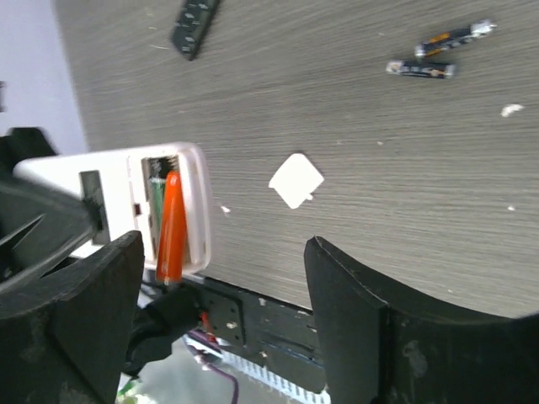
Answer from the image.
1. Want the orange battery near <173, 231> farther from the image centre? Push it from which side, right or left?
Right
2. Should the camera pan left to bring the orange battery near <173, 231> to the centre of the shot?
Yes
